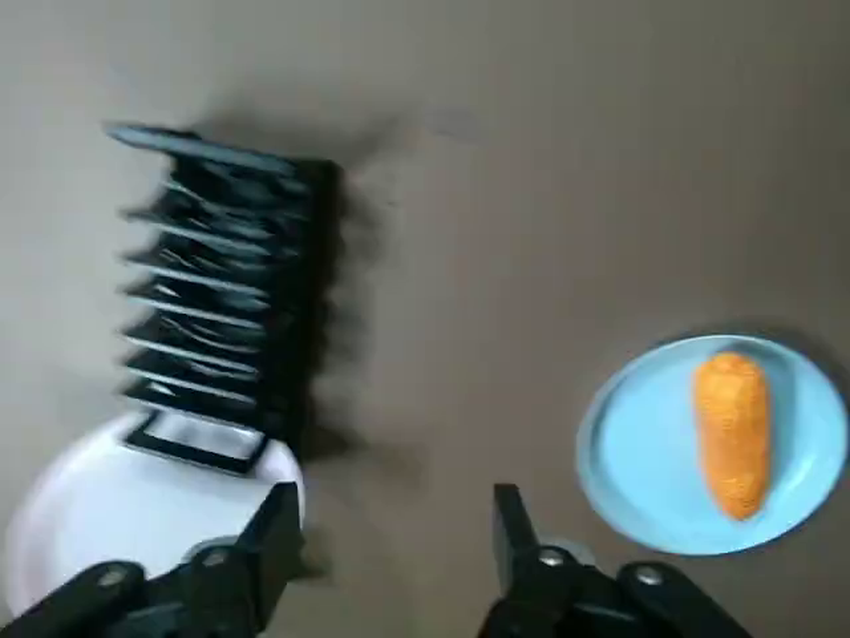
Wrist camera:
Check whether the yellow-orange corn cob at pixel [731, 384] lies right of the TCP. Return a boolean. true
